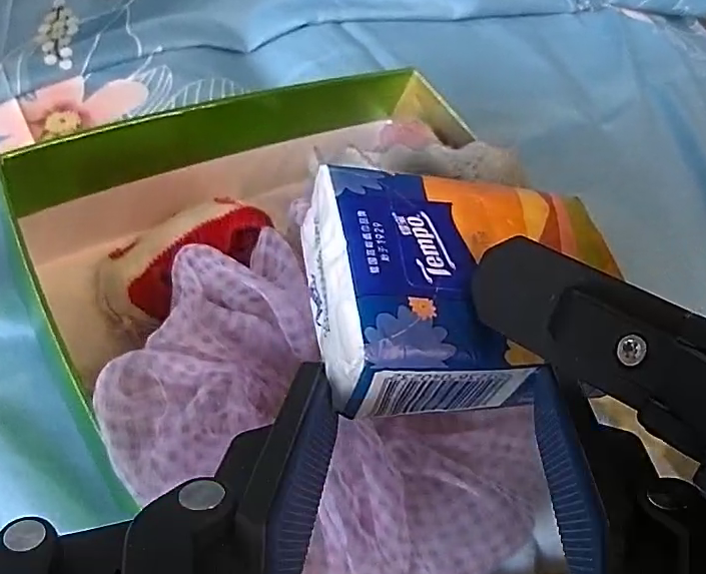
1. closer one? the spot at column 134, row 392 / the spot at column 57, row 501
The spot at column 134, row 392
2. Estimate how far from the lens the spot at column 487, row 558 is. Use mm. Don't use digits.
One hundred fifty-two millimetres
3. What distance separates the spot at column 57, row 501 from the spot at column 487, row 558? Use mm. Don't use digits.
One hundred fifty-four millimetres
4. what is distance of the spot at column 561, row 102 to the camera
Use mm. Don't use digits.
Four hundred sixteen millimetres
